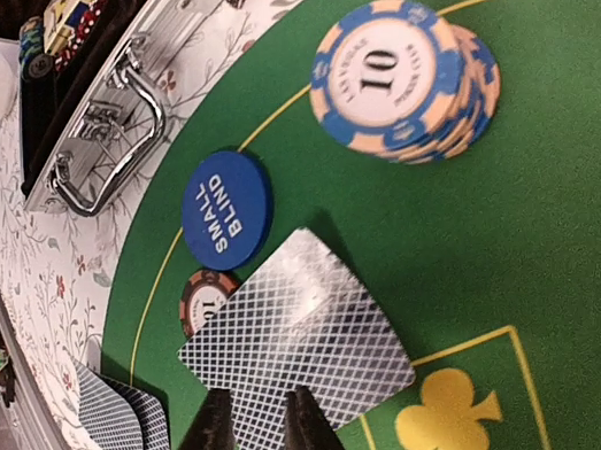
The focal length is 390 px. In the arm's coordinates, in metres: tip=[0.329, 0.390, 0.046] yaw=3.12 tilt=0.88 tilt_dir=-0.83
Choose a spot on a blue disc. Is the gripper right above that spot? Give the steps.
Blue disc: pixel (226, 199)
Spot straight below the gripper: (322, 374)
Offset right in the image ≈ -0.041 m
Offset up in the image ≈ 0.063 m
Image right, in the arm's axes = (cos(yaw), sin(yaw)) = (cos(3.12), sin(3.12)) = (-1.000, 0.022)
Image up, in the arm's axes = (-sin(yaw), cos(yaw)) = (-0.022, -1.000)
Move = offset right × image right + offset up × image up = -0.041 × (-1.000, 0.022) + 0.063 × (-0.022, -1.000) = (0.040, -0.064) m
Target = tip + move = (0.329, 0.390) + (0.040, -0.064) = (0.369, 0.326) m
Distance to move = √(0.040² + (-0.064)²) = 0.075 m
Lined up (within 0.02 m)? 0.075 ≥ 0.02, so no
